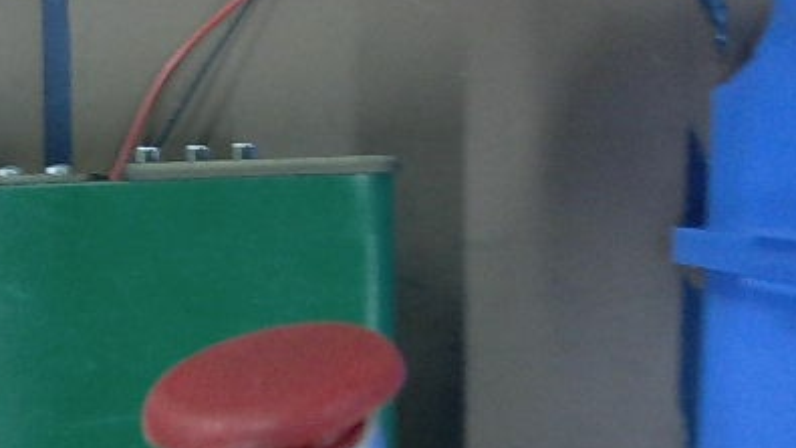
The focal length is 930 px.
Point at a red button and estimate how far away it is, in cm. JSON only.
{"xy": [269, 404], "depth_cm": 14.0}
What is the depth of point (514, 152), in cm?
34.2
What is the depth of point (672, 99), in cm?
34.1
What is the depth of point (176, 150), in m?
0.337
